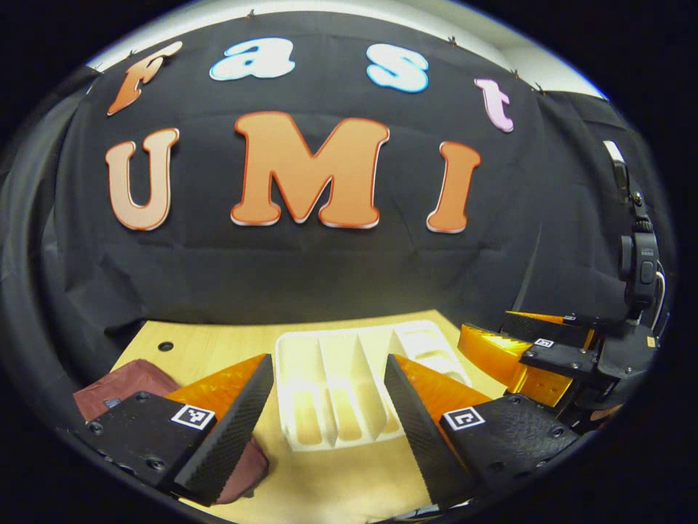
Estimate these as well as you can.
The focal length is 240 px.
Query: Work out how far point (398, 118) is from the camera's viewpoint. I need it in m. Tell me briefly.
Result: 0.514 m from the camera.
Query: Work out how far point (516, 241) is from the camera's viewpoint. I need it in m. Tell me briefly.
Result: 0.859 m from the camera.
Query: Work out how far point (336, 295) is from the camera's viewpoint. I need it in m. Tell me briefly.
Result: 0.721 m from the camera.
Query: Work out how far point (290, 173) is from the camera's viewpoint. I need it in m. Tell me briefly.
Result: 0.510 m from the camera.
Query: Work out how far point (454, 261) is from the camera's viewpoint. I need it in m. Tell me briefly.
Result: 0.791 m from the camera.
